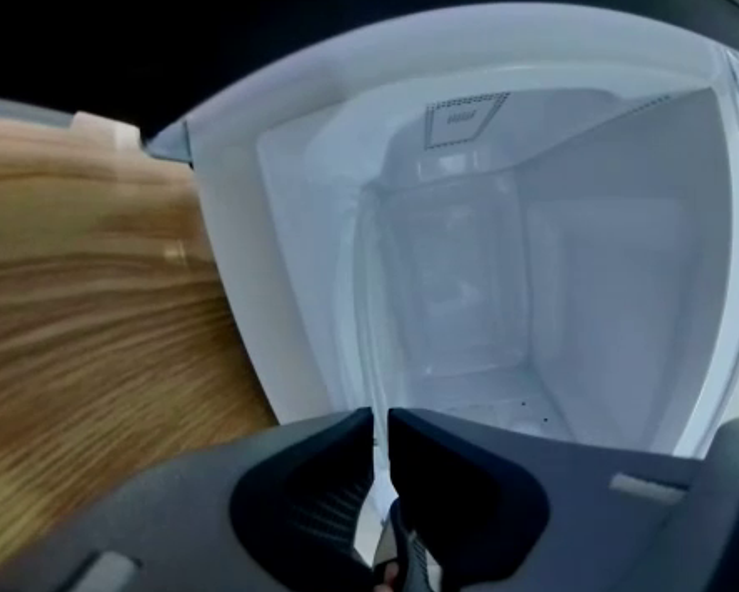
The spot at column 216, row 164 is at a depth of 67 millimeters.
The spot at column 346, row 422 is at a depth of 95 millimeters.
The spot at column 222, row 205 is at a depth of 70 millimeters.
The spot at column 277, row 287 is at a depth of 76 millimeters.
